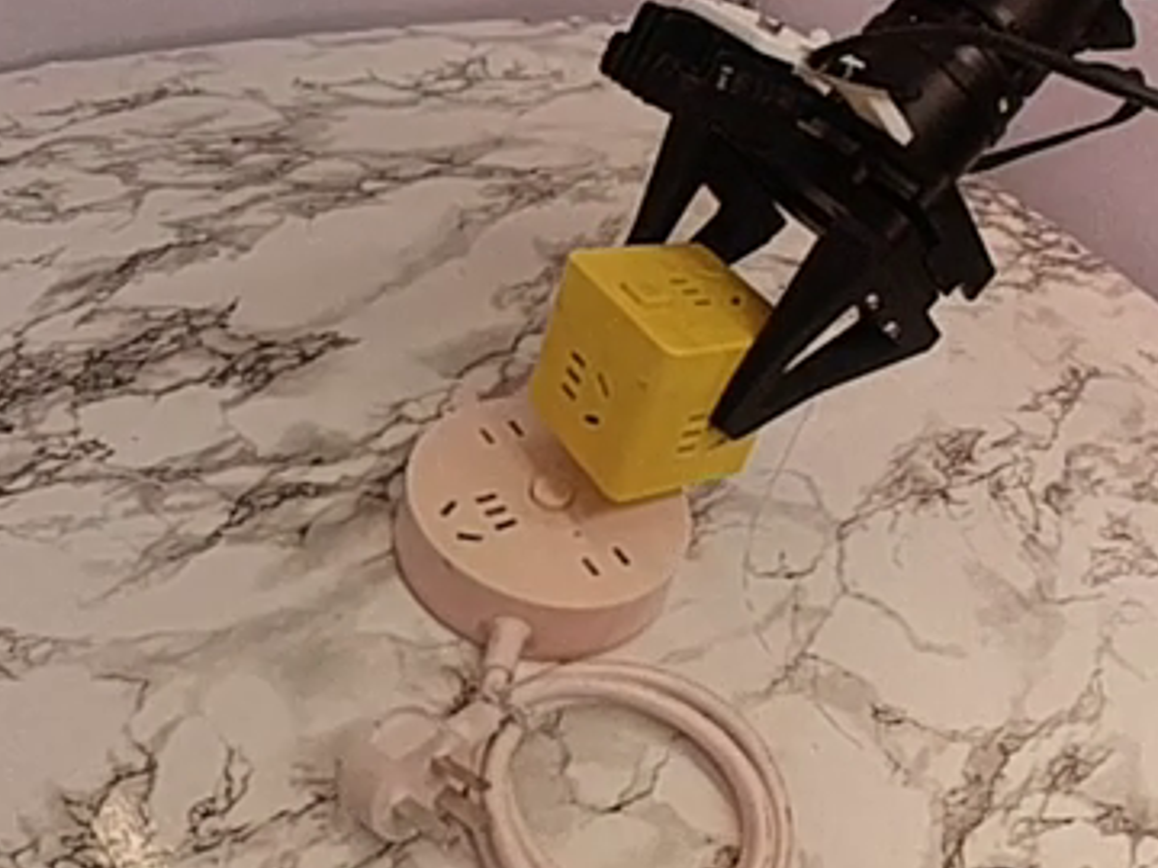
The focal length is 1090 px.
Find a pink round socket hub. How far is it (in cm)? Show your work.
Pixel: (503, 532)
Endpoints: (408, 463), (656, 619)
Span in the image = √((656 − 408)² + (619 − 463)²) = 293 px
Real span ≈ 9.8 cm
Depth = focal length × real span / span in the image = 1090 × 9.8 / 293 = 36.5 cm
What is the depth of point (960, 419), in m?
0.505
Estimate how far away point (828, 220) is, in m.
0.311
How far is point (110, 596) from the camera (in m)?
0.337
